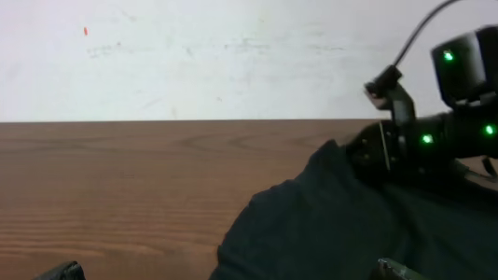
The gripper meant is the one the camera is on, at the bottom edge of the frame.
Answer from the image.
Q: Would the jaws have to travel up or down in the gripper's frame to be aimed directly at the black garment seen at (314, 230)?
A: down
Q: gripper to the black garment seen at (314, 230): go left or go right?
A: right
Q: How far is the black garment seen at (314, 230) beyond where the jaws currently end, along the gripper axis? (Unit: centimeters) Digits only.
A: 21.0
